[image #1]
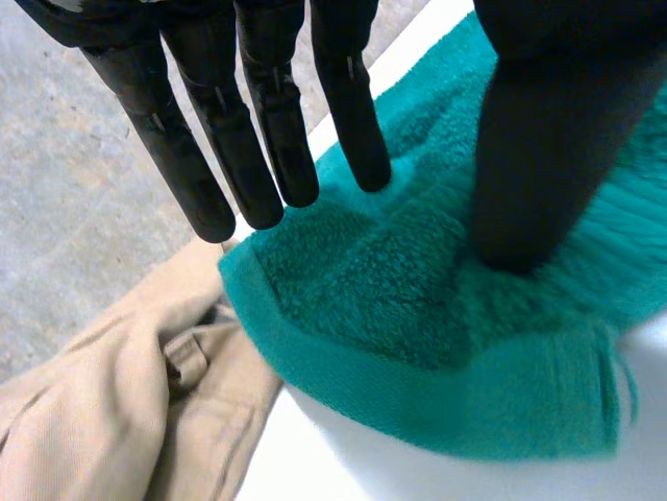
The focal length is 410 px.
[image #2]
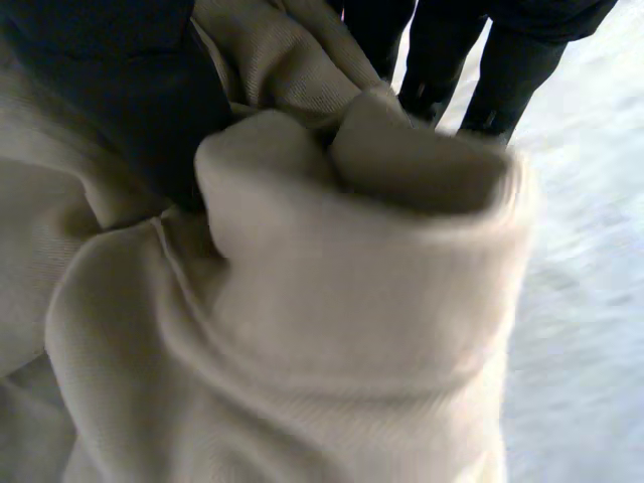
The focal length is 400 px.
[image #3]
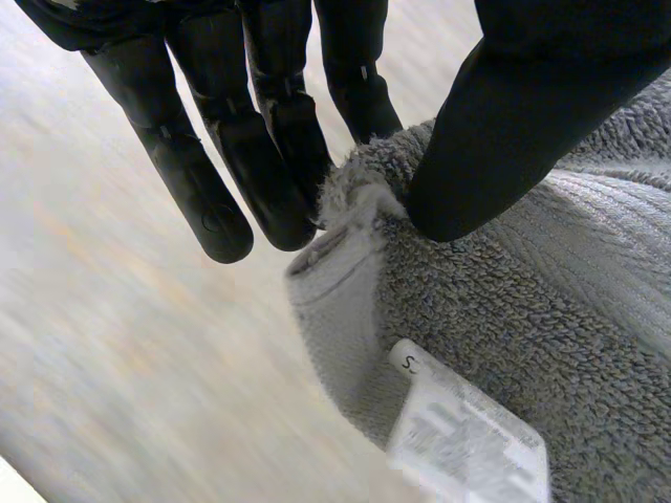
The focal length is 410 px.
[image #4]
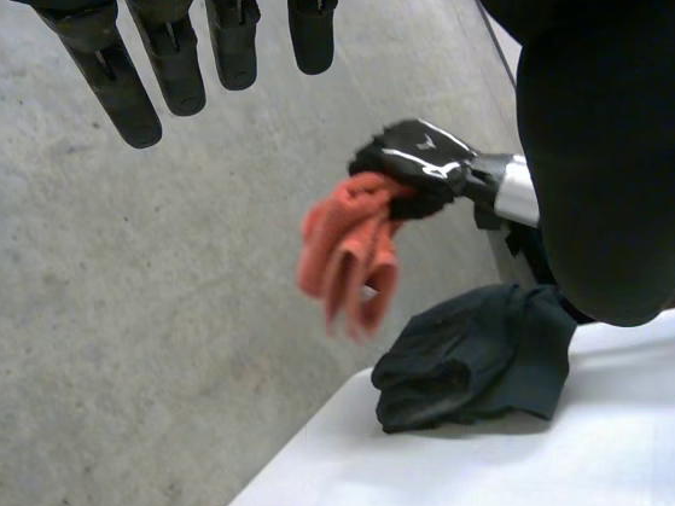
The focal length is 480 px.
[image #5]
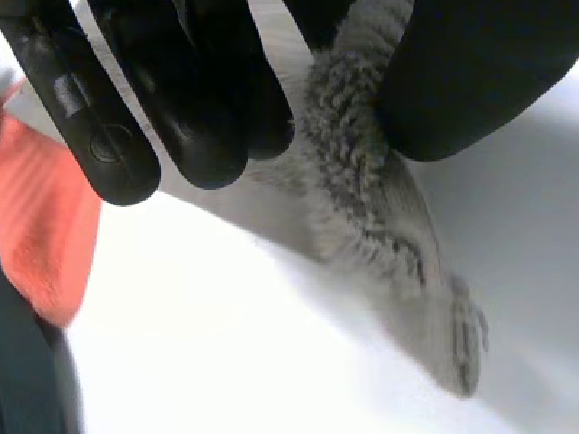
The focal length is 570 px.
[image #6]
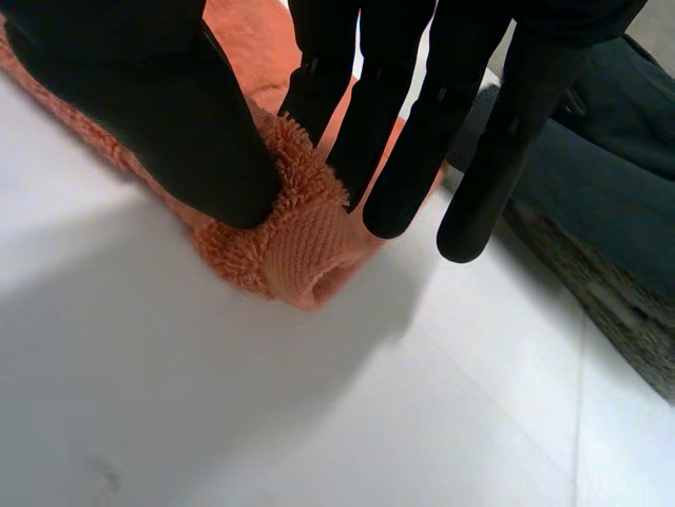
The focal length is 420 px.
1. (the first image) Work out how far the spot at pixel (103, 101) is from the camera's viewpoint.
The spot at pixel (103, 101) sits about 43.7 cm away.
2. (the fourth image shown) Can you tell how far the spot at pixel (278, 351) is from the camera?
The spot at pixel (278, 351) sits about 84.6 cm away.
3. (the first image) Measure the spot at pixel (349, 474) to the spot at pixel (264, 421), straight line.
roughly 4.6 cm
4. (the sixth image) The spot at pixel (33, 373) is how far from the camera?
The camera is 9.0 cm from the spot at pixel (33, 373).
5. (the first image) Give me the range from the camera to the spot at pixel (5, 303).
Roughly 42.1 cm from the viewpoint.
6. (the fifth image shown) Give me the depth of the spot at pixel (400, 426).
I'd say 21.5 cm.
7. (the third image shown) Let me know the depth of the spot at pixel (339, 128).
It's 59.2 cm away.
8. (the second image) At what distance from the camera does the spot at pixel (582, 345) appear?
50.2 cm from the camera.
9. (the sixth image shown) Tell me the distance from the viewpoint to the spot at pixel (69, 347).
It's about 9.6 cm away.
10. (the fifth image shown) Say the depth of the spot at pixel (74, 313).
Somewhere near 30.9 cm.
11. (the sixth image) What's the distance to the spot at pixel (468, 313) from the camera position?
I'd say 18.6 cm.
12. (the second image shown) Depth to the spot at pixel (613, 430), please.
Depth: 46.8 cm.
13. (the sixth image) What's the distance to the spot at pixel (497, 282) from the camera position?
Estimated at 21.6 cm.
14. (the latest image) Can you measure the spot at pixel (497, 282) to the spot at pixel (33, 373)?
The distance is about 19.7 cm.
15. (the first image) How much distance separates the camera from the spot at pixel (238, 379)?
Approximately 16.3 cm.
